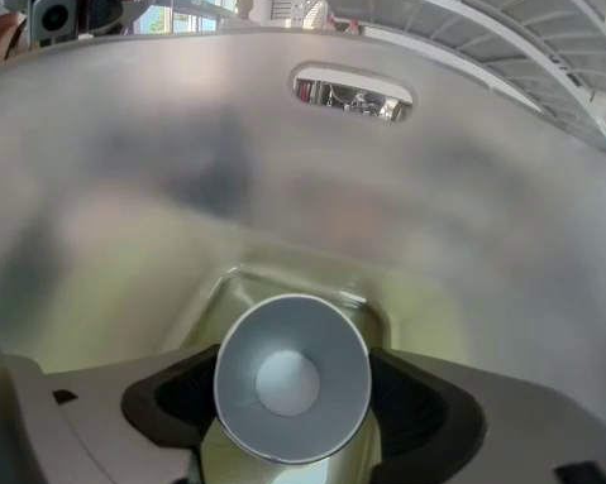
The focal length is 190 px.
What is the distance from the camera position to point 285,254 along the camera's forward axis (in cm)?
25.0

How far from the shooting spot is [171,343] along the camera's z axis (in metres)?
0.169

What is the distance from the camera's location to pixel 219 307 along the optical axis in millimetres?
214

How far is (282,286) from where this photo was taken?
243mm

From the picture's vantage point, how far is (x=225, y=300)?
22.2 cm

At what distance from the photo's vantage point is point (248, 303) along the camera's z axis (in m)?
0.225

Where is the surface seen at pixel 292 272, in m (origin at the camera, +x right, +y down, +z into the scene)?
(-0.013, 0.040, 0.248)

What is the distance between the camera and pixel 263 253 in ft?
0.827

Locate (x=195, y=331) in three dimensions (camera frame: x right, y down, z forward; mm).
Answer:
(-123, 102, 185)

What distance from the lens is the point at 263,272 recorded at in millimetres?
248

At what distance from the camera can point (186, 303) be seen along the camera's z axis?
205 mm
